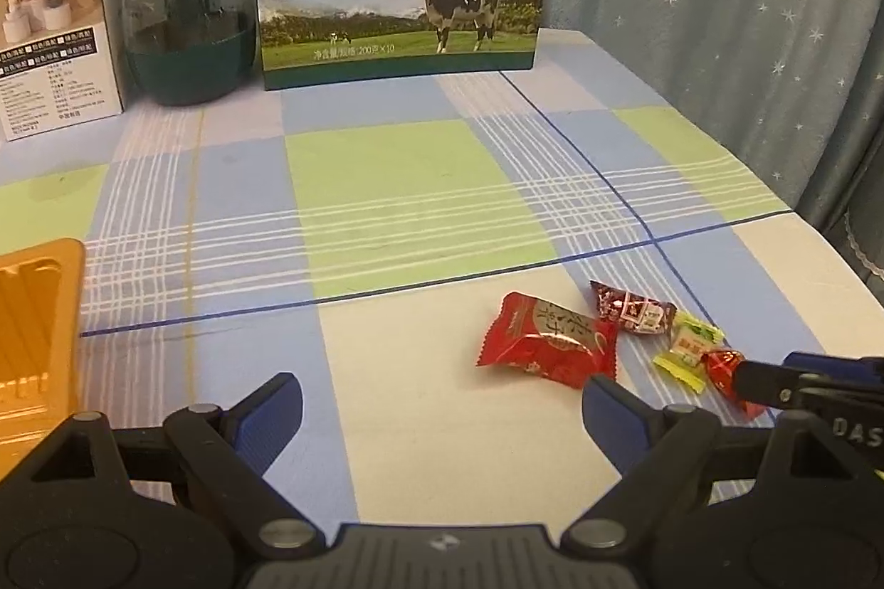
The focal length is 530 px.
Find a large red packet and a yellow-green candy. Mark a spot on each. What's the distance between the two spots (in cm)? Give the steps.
Large red packet: at (546, 340), depth ≈ 24.4 cm
Yellow-green candy: at (689, 347), depth ≈ 26.4 cm
Difference across the image ≈ 8.6 cm
Depth difference = 26.4 - 24.4 = 2.0 cm
Total distance = sqrt(difference across the image^2 + depth difference^2) = sqrt(8.6^2 + 2.0^2) = 8.8 cm
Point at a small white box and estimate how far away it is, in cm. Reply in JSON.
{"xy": [52, 27], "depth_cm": 34.3}
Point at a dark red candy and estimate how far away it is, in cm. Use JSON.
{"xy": [632, 306], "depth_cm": 27.9}
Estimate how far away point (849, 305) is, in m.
0.309
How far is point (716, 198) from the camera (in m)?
0.386
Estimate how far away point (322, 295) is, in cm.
28.7
